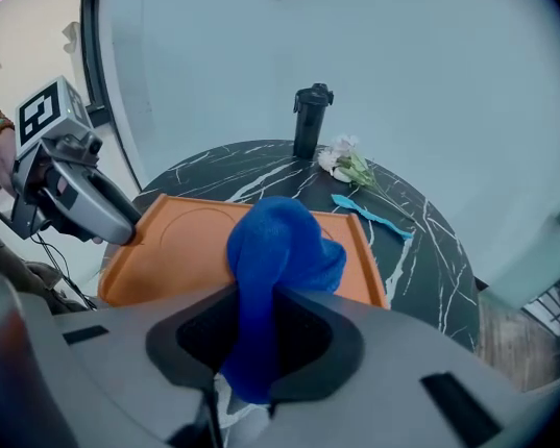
Of the box seen at (187, 246) and point (170, 106), the shallower in depth is the box seen at (187, 246).
From the viewpoint of this photo, the cloth seen at (281, 246) is 0.111 m away.
Given point (172, 293) and point (214, 205), the farther one from the lens is point (214, 205).
The camera is separated from point (210, 281) by 0.122 m.
